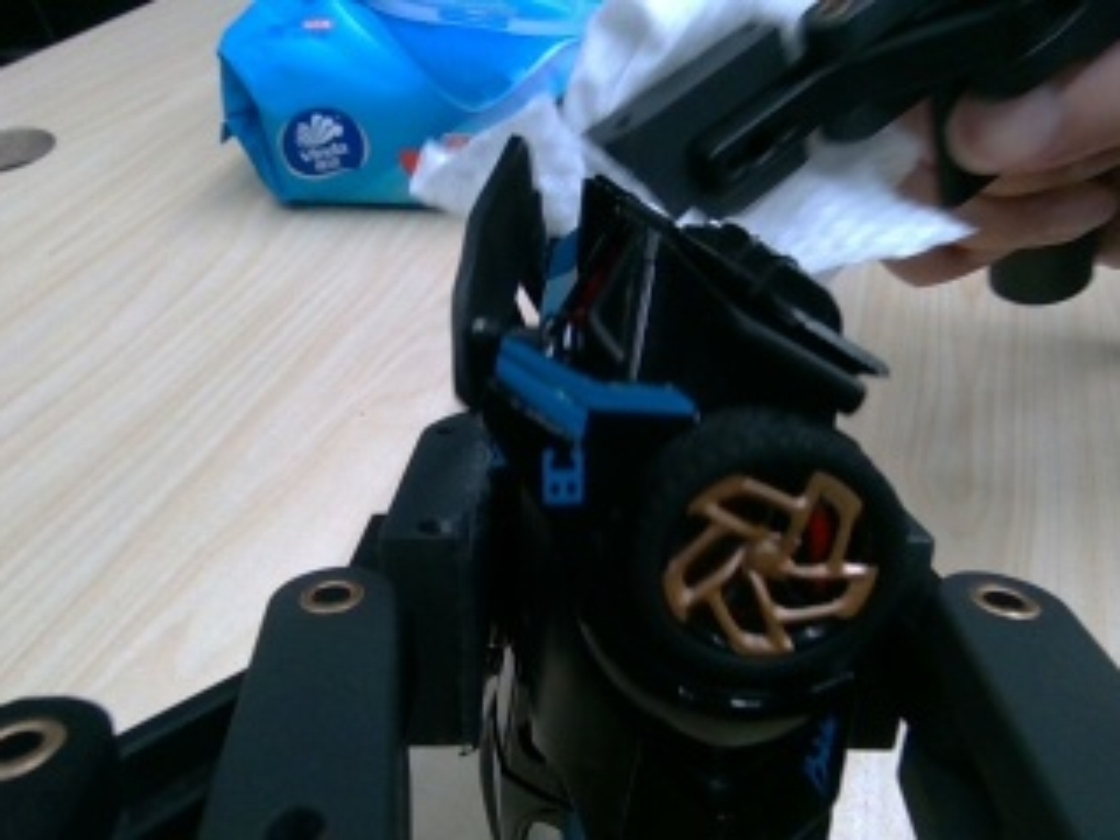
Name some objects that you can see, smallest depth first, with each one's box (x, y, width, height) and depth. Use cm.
1. white wipe: [410, 0, 560, 276], 12.5 cm
2. blue wipes package: [220, 0, 375, 203], 29.6 cm

